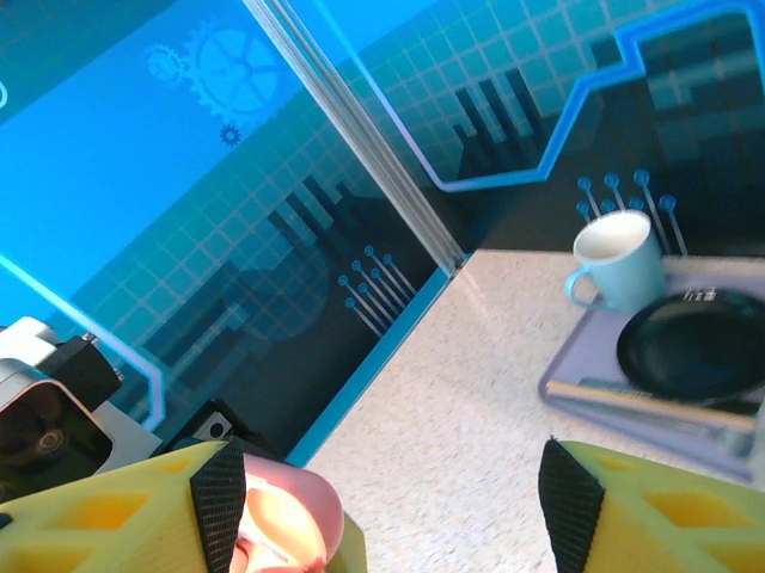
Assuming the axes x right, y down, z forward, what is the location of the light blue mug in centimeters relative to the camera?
27.7, -1.3, 51.5
